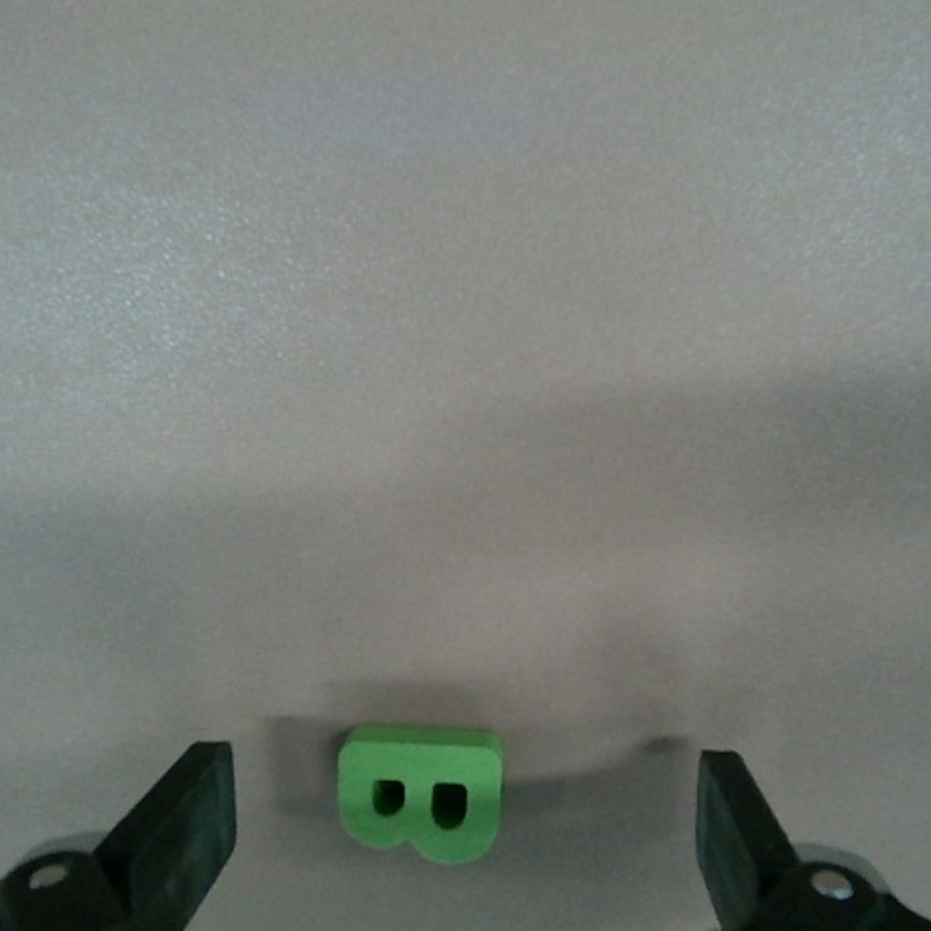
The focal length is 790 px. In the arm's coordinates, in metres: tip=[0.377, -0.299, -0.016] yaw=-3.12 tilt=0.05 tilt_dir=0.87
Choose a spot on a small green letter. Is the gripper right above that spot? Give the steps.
Small green letter: pixel (421, 785)
Where the gripper would land: (467, 786)
Offset right in the picture ≈ -0.007 m
Offset up in the picture ≈ 0.011 m
Picture right, in the arm's axes = (cos(yaw), sin(yaw)) = (cos(-3.12), sin(-3.12)) = (-1.000, -0.022)
Picture up, in the arm's axes = (-sin(yaw), cos(yaw)) = (0.022, -1.000)
Move = offset right × picture right + offset up × picture up = -0.007 × (-1.000, -0.022) + 0.011 × (0.022, -1.000) = (0.007, -0.011) m
Target = tip + move = (0.377, -0.299) + (0.007, -0.011) = (0.384, -0.310) m
Distance to move = √(0.007² + (-0.011)²) = 0.013 m
Lined up (within 0.02 m)? 0.013 < 0.02, so yes
